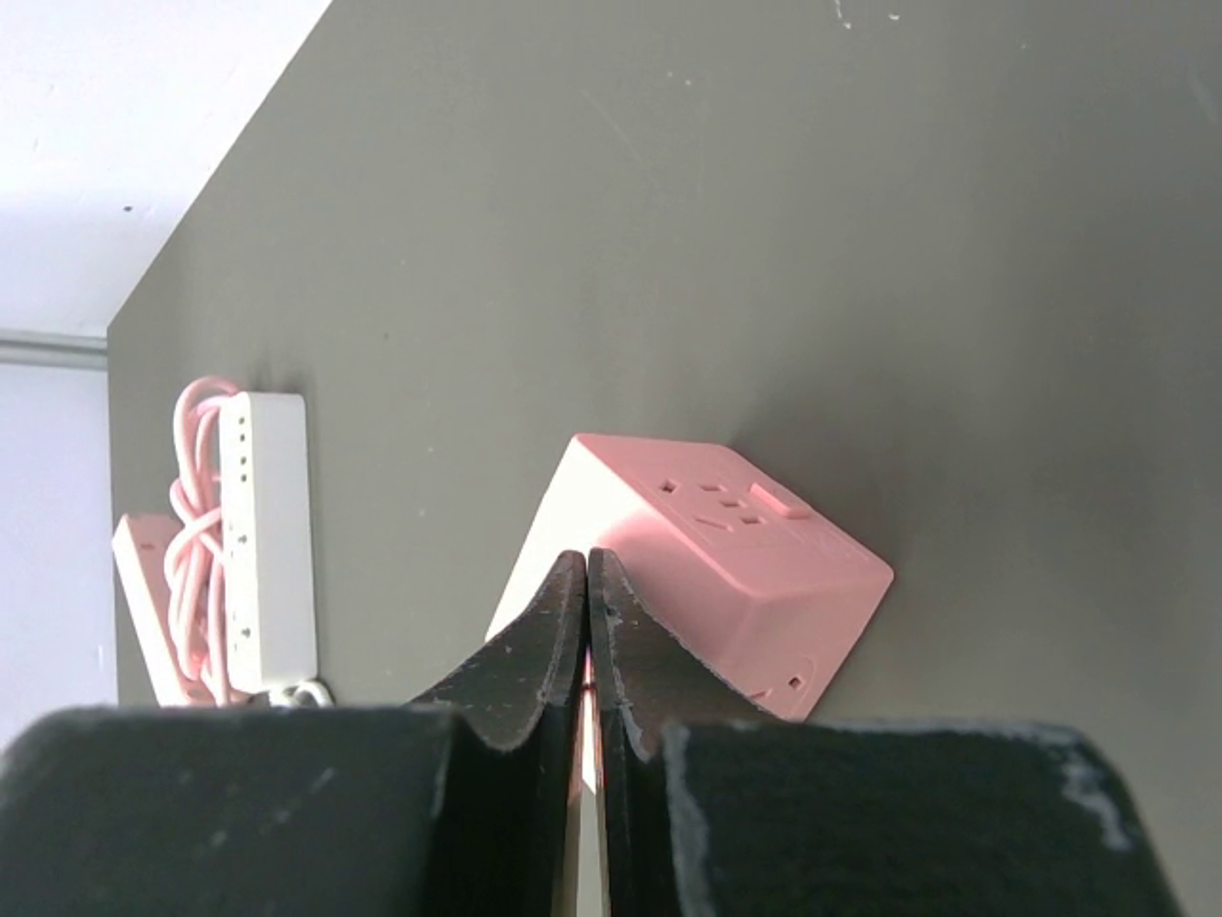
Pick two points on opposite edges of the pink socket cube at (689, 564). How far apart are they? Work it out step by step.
True size ≈ 7.9 cm
Edge pixels: (532, 521), (871, 614)
Size in pixels = √((871 − 532)² + (614 − 521)²) = 352 px
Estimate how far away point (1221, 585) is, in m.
0.129
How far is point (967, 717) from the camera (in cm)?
15.9
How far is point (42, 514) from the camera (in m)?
0.787
